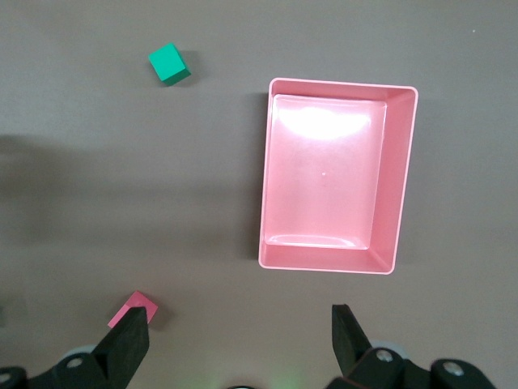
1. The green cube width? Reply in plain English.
I'd estimate 5.2 cm.
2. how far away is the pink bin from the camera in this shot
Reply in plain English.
About 54.1 cm from the camera.
